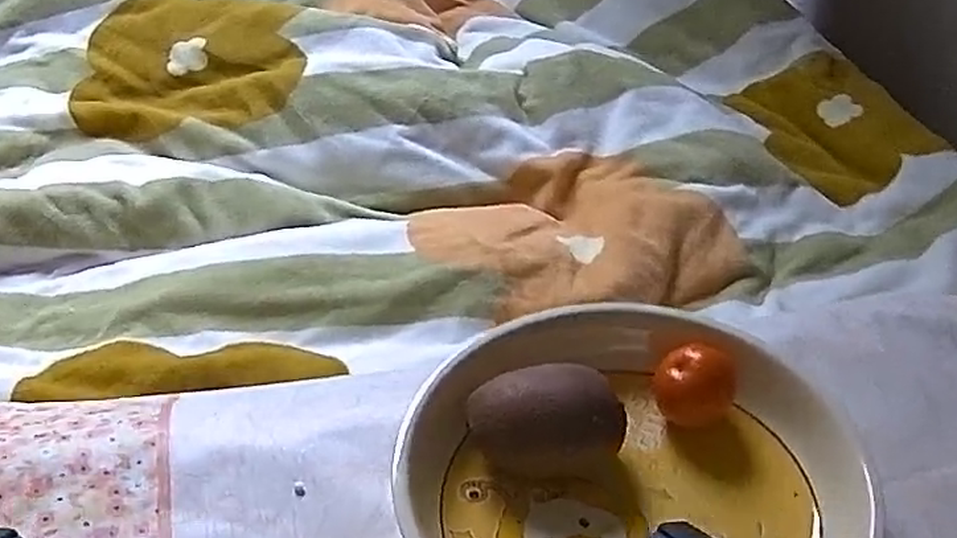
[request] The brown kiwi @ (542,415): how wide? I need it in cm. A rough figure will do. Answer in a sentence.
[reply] The span of the brown kiwi @ (542,415) from edge to edge is 4 centimetres.
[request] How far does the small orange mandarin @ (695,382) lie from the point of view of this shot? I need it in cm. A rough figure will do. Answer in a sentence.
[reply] Along the camera's viewing axis, the small orange mandarin @ (695,382) is 40 centimetres out.
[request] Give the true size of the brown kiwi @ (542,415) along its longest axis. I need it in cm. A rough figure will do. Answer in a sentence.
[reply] The longest side of the brown kiwi @ (542,415) is approximately 6 centimetres.
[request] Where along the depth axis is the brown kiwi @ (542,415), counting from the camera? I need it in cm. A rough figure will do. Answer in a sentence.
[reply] From the lens, the brown kiwi @ (542,415) is about 39 centimetres away.
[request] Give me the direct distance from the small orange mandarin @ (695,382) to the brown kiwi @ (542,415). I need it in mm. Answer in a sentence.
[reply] As the crow flies, the small orange mandarin @ (695,382) to the brown kiwi @ (542,415) is 74 millimetres.
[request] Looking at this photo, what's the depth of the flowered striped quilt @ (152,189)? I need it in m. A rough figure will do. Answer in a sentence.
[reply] Along the camera's viewing axis, the flowered striped quilt @ (152,189) is 0.89 metres out.
